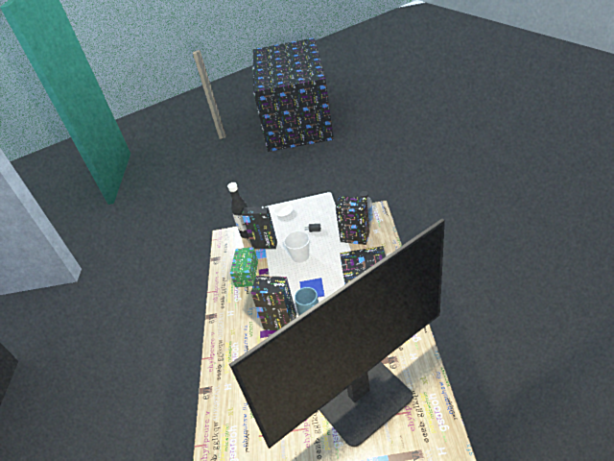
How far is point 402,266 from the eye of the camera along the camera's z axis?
1.069 m

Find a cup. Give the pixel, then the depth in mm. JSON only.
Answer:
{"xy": [297, 242], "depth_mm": 1729}

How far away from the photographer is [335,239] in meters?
1.764

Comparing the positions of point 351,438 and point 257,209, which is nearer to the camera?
point 351,438

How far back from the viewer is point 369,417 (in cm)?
124.6

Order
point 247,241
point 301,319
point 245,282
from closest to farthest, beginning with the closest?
point 301,319, point 245,282, point 247,241

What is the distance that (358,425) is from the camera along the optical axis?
123.4cm

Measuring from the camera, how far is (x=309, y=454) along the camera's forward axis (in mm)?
1209

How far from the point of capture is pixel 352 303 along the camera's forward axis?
1.022 m

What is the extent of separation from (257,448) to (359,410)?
278 mm

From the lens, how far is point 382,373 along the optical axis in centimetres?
133.3

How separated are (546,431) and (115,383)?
1936 millimetres

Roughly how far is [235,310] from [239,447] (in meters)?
0.454

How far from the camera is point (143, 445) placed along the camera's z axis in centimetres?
211.8

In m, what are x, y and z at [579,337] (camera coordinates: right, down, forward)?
(1.229, 0.481, 2.183)

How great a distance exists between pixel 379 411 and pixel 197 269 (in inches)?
72.84

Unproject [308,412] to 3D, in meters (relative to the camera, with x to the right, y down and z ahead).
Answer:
(0.003, 0.426, 1.136)

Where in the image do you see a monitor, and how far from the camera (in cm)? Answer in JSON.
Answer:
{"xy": [346, 348], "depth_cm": 109.8}

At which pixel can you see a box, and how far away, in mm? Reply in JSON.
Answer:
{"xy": [244, 267], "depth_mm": 1628}

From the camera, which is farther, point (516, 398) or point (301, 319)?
point (516, 398)

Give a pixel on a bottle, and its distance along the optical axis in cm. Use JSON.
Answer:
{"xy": [238, 209], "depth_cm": 175.3}
